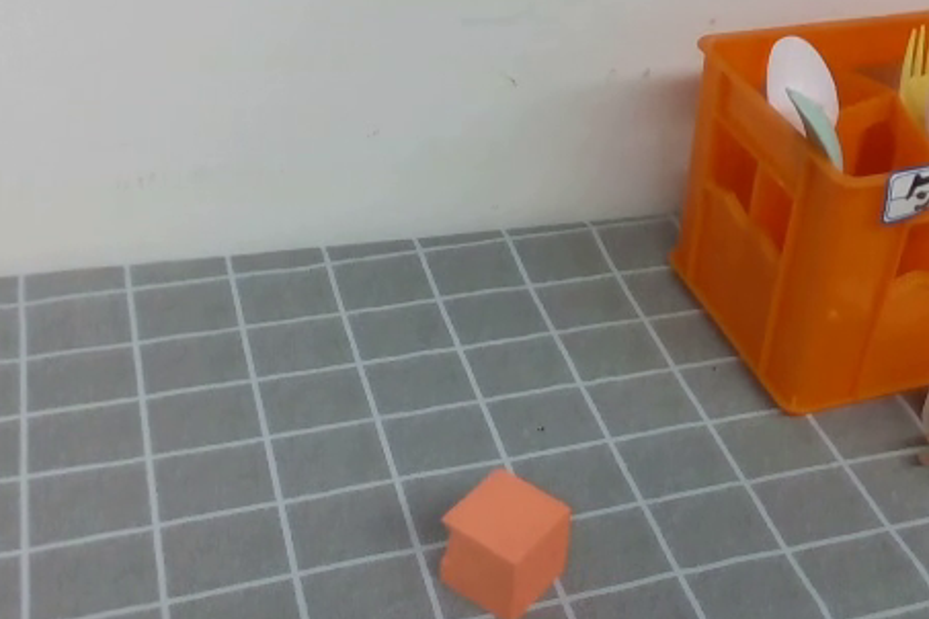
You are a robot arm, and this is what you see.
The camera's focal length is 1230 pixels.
the orange cube at (507, 552) breadth:
5.2 cm
depth of the orange cube at (507, 552):
46.6 cm
